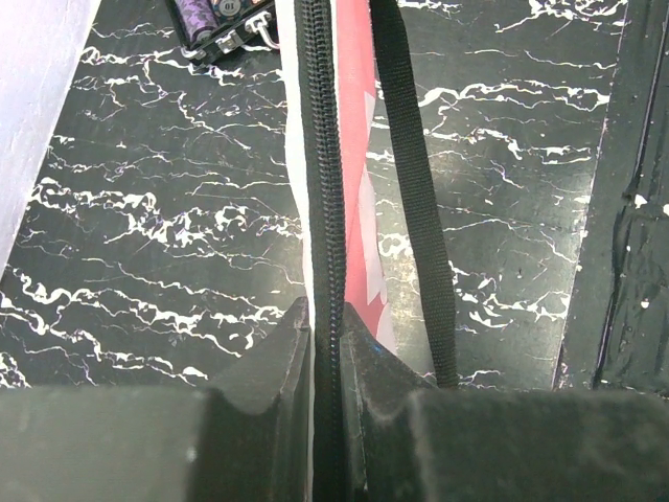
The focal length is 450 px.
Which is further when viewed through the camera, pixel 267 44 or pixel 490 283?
pixel 267 44

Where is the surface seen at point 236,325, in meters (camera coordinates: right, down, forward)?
(-0.110, 0.084, 0.510)

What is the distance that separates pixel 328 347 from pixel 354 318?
0.046 ft

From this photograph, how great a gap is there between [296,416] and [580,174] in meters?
0.44

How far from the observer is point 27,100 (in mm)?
617

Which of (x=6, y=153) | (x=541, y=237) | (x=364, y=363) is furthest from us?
(x=6, y=153)

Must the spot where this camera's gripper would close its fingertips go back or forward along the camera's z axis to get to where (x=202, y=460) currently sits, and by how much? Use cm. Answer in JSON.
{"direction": "back", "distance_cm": 11.1}

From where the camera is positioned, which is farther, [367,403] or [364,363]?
[364,363]

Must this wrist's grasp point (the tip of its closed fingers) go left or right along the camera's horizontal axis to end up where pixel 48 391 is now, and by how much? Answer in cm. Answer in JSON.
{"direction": "left", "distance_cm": 1.8}

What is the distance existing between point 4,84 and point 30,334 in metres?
0.33

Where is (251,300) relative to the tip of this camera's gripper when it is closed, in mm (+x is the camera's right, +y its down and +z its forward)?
(-90, 37, 362)

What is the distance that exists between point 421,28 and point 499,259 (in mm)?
280

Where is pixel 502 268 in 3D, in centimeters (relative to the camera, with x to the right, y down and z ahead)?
(16.4, 1.7, 44.4)

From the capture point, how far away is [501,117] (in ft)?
1.56

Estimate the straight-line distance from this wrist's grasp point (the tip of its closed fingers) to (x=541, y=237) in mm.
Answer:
357

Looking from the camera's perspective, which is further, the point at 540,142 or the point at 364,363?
the point at 540,142

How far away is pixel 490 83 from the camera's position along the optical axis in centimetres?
48.5

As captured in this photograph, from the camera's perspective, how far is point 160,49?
62.6 cm

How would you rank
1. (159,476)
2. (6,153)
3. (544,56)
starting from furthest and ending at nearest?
(6,153)
(544,56)
(159,476)

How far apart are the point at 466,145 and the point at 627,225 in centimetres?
17.0

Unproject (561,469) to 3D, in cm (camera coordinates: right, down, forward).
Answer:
(1.5, 1.5, 3.0)

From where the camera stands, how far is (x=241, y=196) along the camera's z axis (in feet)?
1.78

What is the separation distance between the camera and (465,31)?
50.5cm

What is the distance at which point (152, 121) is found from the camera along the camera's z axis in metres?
0.60

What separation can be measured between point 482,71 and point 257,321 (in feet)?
1.20

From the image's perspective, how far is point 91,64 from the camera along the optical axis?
658 mm

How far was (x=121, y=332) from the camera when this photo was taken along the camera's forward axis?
550 mm
